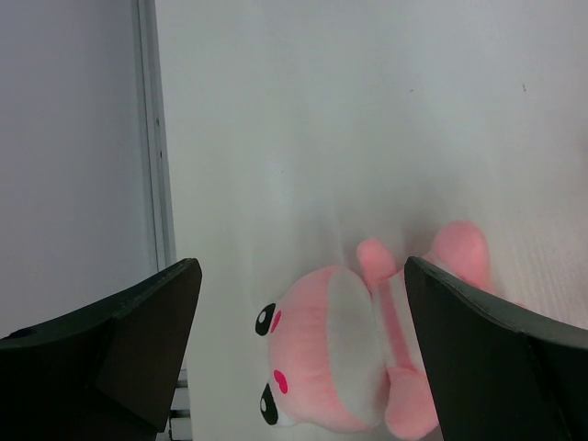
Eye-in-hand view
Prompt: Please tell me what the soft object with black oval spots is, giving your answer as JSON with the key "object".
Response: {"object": "plush toy"}

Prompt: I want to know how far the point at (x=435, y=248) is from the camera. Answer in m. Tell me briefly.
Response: Roughly 0.247m from the viewpoint.

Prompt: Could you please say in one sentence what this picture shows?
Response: A pink and white plush toy lies on a pale surface, with two dark gripper fingers reaching in from the bottom of the view.

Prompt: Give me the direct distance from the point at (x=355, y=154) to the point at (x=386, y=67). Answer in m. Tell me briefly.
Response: About 0.085m, straight-line.

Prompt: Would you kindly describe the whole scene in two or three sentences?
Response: The camera looks onto a plain, pale surface where a soft pink and white toy with black and dark pink spots is lying near the bottom. Two dark gripper fingers come in from the lower left and lower right, the right one covering part of the toy. On the left, a grey strip separates the surface from another plain, light grey area.

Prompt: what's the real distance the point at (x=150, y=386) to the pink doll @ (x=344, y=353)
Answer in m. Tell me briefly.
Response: ~0.145m

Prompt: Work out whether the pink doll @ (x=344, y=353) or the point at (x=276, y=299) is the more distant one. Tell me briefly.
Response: That would be the point at (x=276, y=299).

